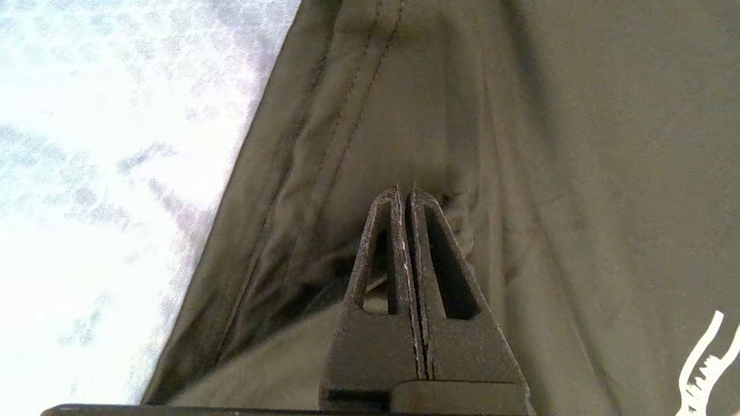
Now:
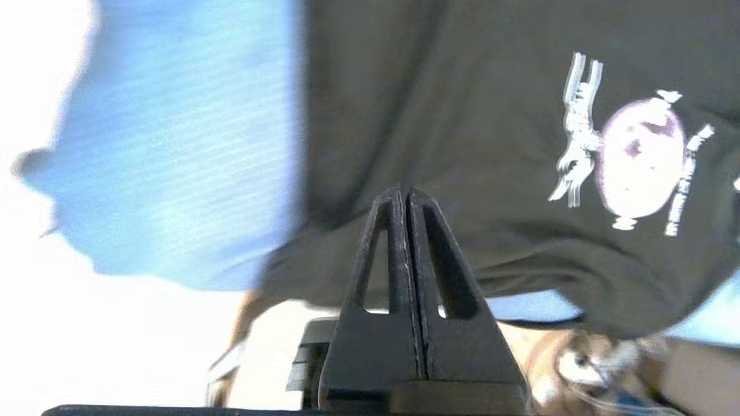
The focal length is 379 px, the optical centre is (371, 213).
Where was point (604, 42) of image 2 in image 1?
out of view
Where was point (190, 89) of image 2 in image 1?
out of view
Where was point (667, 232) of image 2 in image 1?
out of view
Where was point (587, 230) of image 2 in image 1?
out of view
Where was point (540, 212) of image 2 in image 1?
out of view
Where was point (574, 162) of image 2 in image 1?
out of view
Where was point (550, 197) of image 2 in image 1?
out of view
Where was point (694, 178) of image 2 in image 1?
out of view
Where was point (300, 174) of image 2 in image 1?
out of view
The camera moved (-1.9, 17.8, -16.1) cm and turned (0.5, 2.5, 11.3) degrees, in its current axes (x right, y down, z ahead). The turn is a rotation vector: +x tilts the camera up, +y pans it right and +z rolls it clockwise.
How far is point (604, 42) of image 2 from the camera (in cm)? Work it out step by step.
Match in image 1: out of view, so can't triangulate
Depth ≈ 35.8 cm
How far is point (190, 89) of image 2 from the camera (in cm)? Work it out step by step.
Match in image 1: out of view, so can't triangulate
Depth ≈ 24.9 cm
